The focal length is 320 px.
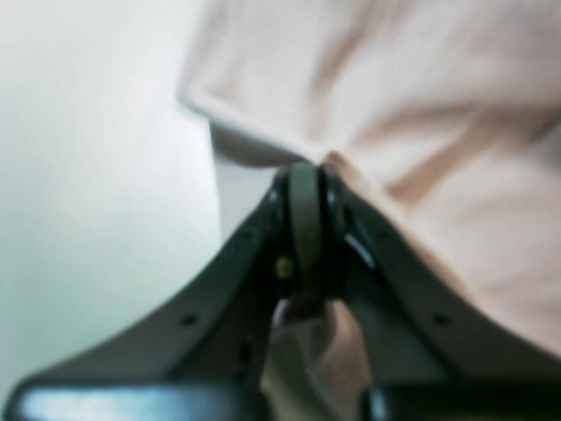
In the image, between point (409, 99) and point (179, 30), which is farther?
point (179, 30)

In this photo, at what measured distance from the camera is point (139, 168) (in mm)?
244

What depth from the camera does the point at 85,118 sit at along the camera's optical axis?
0.27m

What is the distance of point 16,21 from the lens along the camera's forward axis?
314 mm

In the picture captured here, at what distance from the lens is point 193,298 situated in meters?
0.07

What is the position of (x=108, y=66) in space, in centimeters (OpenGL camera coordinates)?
(-13.9, 11.8, -27.8)

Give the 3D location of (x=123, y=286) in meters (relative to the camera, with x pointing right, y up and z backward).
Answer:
(-0.101, -0.049, -0.221)

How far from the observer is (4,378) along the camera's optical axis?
0.22 m

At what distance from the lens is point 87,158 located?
25.7cm

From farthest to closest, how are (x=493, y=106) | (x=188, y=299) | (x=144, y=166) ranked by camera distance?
(x=144, y=166)
(x=493, y=106)
(x=188, y=299)

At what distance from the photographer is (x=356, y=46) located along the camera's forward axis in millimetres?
210

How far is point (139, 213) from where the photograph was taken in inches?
9.20

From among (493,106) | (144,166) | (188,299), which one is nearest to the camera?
(188,299)

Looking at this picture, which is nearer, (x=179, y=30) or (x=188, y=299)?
(x=188, y=299)

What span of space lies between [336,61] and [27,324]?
269 millimetres

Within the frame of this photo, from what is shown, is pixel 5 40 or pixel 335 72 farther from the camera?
pixel 5 40

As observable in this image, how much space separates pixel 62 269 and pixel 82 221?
34mm

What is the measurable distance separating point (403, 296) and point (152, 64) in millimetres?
278

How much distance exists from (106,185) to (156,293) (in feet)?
0.29

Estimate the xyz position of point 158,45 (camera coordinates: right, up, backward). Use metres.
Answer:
(-0.099, 0.135, -0.274)

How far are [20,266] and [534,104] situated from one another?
1.156 ft

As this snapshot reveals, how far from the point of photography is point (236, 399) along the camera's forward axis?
38 mm

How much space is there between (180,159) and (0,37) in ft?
0.75
